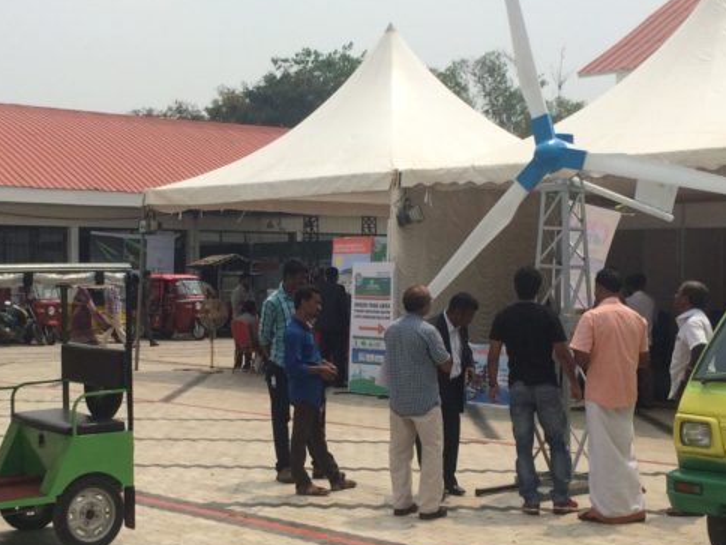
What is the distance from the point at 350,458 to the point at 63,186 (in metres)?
21.7

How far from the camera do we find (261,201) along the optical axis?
21329 mm

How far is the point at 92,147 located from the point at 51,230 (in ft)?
13.4

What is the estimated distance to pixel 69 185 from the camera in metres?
33.0

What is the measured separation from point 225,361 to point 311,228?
10.9m

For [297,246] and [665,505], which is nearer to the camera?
[665,505]

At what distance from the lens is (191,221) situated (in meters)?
36.1

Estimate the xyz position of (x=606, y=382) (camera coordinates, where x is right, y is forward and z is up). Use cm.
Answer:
(174, 943, -79)

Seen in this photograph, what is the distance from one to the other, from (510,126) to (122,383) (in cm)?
6298

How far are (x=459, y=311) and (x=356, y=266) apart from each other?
316 inches

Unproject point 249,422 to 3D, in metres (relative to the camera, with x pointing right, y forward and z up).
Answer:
(-1.38, 15.62, -1.82)

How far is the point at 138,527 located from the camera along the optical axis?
366 inches

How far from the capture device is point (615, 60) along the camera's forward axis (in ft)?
96.5

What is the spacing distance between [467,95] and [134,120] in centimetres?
3483

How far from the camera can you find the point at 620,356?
9.44 meters

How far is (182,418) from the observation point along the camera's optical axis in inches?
628

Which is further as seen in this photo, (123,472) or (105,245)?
(105,245)

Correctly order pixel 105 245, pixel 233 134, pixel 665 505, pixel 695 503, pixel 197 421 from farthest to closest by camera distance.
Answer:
pixel 233 134 > pixel 105 245 > pixel 197 421 > pixel 665 505 > pixel 695 503

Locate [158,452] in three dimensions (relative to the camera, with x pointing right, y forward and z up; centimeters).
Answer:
(-208, 1298, -182)

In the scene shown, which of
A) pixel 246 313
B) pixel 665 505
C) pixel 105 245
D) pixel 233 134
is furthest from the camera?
pixel 233 134

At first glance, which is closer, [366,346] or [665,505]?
[665,505]

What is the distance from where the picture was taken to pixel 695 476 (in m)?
8.06

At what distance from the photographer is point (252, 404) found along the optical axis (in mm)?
17585
